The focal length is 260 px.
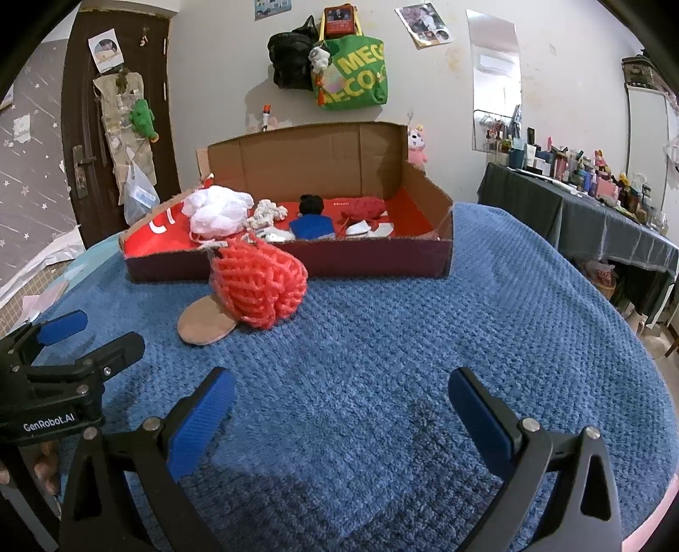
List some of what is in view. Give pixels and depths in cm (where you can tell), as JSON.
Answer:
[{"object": "black bag", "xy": [291, 62]}, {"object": "green tote bag", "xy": [350, 79], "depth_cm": 83.2}]

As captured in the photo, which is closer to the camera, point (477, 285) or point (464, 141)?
point (477, 285)

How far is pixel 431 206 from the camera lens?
24.2 centimetres

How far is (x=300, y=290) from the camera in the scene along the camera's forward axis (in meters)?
0.18

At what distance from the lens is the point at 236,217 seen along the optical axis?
314 millimetres

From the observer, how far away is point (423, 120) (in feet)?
3.36

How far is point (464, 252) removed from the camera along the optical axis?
26.8 centimetres

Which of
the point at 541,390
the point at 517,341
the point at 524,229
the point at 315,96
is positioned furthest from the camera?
the point at 315,96

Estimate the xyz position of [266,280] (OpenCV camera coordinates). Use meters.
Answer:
(-0.046, -0.008, 0.157)

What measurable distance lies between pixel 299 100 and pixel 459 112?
80.7cm

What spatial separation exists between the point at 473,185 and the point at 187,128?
1.69 metres

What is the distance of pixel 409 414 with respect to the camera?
123 mm

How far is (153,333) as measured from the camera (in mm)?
181

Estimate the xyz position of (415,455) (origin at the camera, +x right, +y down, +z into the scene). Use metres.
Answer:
(0.036, 0.077, 0.103)

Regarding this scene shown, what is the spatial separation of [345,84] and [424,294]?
1.11m

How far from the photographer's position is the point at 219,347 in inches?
6.69

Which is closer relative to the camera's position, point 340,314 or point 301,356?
point 301,356

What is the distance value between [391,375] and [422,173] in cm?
23.2
